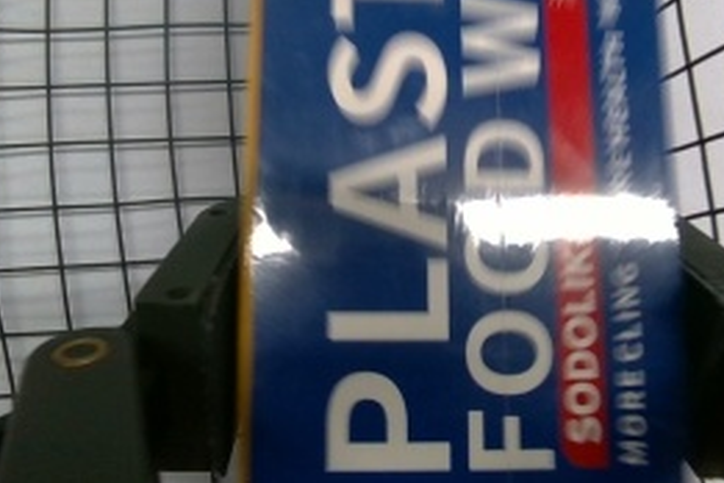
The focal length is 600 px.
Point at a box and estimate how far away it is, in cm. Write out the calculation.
Pixel: (464, 348)
Edges: (245, 230), (675, 230)
Size in the image = 675 - 245 = 430 px
Real size ≈ 5.6 cm
Distance from the camera = focal length × real size / size in the image = 600 × 5.6 / 430 = 7.8 cm
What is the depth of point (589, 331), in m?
0.076
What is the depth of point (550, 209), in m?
0.079
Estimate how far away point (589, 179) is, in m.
0.079
